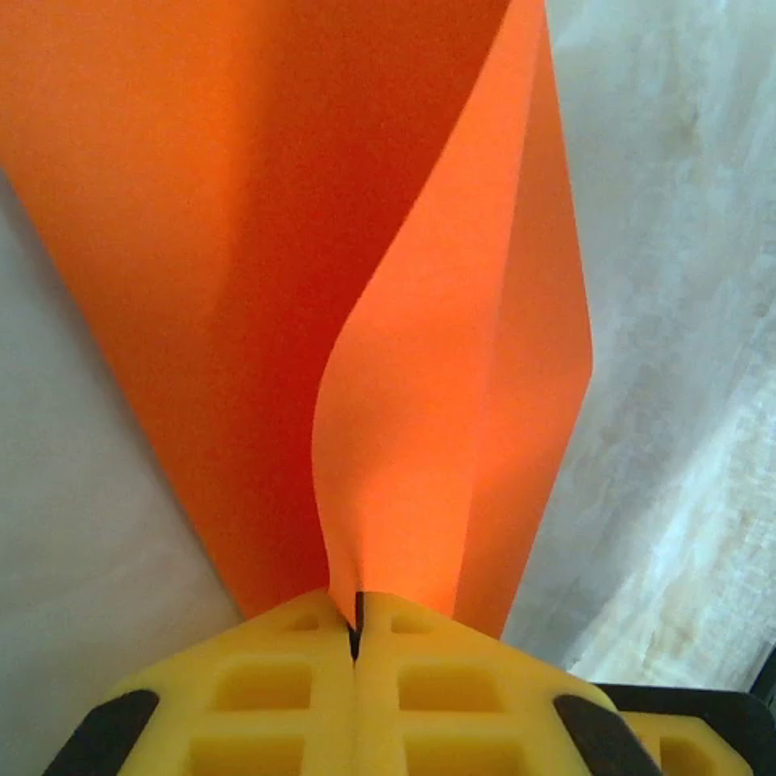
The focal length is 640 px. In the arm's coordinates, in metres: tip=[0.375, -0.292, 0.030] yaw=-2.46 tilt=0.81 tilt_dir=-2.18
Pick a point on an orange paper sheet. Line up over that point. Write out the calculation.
Orange paper sheet: pixel (251, 243)
Where the gripper would land: (310, 597)
Error right in the image ≈ -0.009 m
Error up in the image ≈ 0.055 m
Image right, in the arm's axes = (cos(yaw), sin(yaw)) = (cos(-2.46), sin(-2.46)) = (-0.777, -0.630)
Image up, in the arm's axes = (-sin(yaw), cos(yaw)) = (0.630, -0.777)
Move = error right · image right + error up · image up = -0.009 · (-0.777, -0.630) + 0.055 · (0.630, -0.777) = (0.042, -0.037) m
New position = tip + move = (0.375, -0.292) + (0.042, -0.037) = (0.417, -0.329) m
Distance to move = √(0.042² + (-0.037)²) = 0.056 m
Lined up already (within 0.02 m)? 0.056 ≥ 0.02, so no
